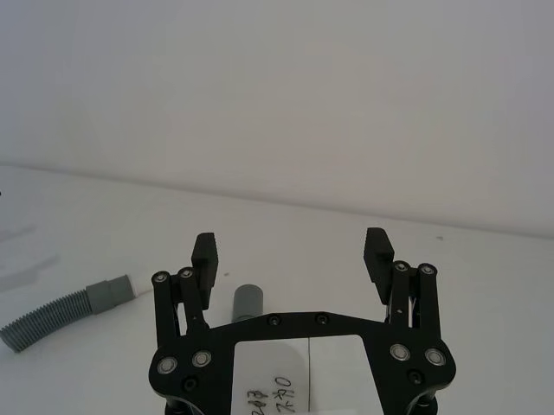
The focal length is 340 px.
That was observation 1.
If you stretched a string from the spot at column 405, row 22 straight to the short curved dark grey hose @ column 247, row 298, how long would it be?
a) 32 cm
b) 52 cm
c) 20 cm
a
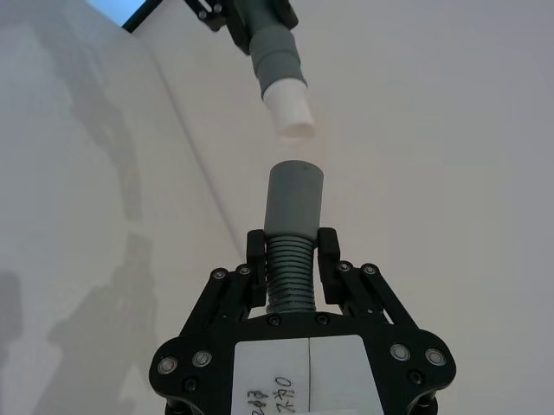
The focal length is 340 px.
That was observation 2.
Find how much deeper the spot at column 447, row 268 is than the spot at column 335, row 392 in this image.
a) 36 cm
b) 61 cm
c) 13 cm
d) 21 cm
a
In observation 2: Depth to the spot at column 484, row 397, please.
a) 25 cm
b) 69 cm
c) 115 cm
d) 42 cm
d
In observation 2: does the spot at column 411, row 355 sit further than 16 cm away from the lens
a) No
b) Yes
a
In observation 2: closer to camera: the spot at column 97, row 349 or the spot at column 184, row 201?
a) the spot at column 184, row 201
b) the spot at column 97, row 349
b
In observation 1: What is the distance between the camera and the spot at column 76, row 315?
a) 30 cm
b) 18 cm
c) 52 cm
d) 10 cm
a
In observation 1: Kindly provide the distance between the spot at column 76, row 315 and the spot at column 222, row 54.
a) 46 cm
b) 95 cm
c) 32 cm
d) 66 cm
c
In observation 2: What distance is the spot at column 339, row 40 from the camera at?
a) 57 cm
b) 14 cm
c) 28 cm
a
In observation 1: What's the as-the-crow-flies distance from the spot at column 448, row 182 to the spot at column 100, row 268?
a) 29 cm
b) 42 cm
b
